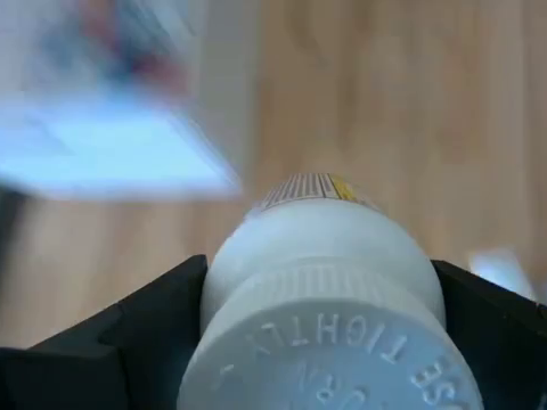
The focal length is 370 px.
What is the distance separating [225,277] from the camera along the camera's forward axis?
0.290 ft

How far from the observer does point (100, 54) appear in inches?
15.99

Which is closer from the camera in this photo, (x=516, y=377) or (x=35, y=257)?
(x=516, y=377)

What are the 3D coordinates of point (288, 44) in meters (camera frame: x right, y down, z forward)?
(0.018, -0.185, 0.427)

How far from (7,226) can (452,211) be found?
0.51 m

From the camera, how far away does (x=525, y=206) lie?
1.102 feet

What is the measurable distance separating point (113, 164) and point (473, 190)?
35.0 centimetres

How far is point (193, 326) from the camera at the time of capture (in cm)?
9.1

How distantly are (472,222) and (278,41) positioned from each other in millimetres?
290

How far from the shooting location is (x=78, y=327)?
0.217 feet

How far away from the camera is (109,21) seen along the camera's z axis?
41.2 centimetres

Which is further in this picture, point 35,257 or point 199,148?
point 35,257

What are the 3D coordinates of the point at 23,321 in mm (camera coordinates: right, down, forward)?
(-283, 132, 419)

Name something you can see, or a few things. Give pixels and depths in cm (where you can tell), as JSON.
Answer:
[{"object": "white pill bottle", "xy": [324, 268]}, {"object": "cap", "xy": [331, 353], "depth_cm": 6.0}]

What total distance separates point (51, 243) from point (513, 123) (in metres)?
0.52

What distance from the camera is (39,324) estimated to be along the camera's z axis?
414 mm

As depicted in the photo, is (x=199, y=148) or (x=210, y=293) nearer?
(x=210, y=293)

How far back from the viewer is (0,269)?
44.2cm
